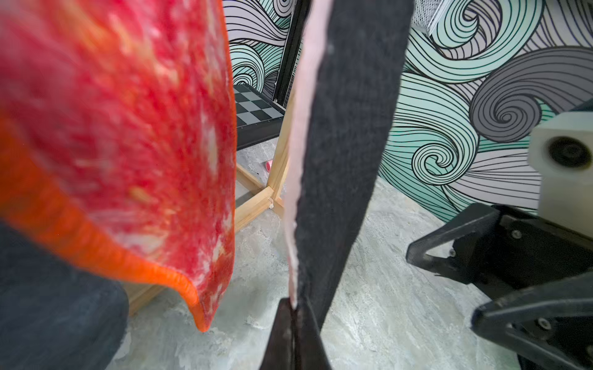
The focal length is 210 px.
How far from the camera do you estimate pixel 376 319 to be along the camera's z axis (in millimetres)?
285

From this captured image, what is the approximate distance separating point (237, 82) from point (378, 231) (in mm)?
498

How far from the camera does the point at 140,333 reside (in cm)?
20.1

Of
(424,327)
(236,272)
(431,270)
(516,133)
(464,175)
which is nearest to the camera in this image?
(431,270)

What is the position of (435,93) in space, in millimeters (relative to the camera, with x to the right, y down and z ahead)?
(331, -208, 481)

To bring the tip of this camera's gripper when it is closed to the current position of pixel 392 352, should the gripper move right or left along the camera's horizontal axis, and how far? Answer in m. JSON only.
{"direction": "right", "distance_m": 0.126}

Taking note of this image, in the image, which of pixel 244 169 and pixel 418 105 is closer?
pixel 244 169

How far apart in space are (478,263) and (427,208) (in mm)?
452

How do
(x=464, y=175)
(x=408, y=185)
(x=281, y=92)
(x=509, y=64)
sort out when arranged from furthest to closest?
(x=281, y=92) > (x=408, y=185) > (x=464, y=175) > (x=509, y=64)

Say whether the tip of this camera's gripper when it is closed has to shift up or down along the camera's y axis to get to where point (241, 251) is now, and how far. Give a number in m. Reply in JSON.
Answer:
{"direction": "down", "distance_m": 0.032}

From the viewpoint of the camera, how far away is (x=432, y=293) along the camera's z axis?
0.344 meters

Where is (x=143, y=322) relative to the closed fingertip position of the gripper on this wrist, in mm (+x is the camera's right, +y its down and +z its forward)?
(-150, 75, 112)

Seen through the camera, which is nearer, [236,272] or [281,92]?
[236,272]

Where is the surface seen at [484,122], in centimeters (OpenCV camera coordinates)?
(41.9, -13.6, 45.1)

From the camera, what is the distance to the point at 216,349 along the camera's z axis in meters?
0.211

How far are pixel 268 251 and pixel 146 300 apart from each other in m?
0.148

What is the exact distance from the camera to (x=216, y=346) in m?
0.212

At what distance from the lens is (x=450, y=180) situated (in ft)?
1.723

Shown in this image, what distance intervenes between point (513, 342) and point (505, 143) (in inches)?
19.26

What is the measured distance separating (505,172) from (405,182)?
0.201m

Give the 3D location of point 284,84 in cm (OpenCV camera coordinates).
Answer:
(-2.6, -31.8, 67.8)

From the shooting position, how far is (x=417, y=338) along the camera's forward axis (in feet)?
0.934

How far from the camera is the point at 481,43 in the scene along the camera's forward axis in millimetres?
411

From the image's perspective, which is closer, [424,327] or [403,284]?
[424,327]

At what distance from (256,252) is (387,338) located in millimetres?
203

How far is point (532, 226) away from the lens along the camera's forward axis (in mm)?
157

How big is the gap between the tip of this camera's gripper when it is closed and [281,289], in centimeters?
19.2
